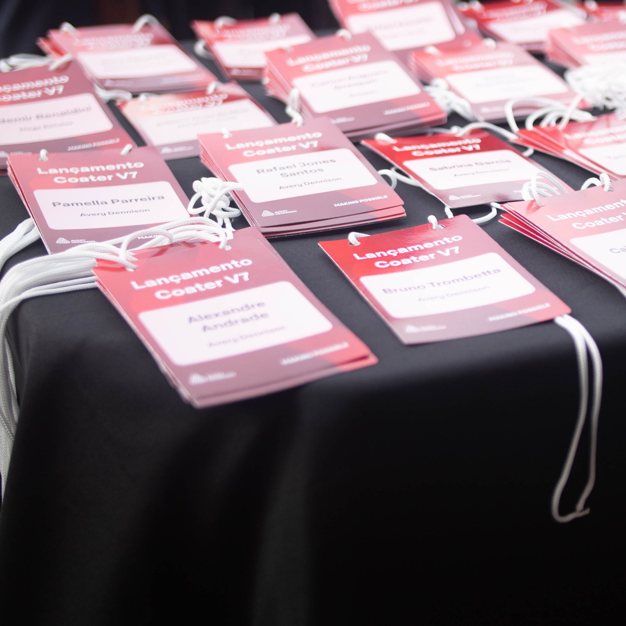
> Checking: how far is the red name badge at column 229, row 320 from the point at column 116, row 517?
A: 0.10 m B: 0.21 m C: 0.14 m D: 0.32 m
A: 0.10 m
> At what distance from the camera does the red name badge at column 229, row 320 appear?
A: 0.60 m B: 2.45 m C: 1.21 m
A: 0.60 m
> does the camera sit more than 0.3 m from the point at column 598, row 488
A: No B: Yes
B: Yes
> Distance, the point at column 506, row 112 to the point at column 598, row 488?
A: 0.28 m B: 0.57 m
A: 0.28 m
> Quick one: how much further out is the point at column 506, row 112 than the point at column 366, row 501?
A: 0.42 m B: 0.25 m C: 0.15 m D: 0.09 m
B: 0.25 m
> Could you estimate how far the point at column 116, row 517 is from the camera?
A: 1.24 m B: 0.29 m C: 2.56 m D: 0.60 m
D: 0.60 m
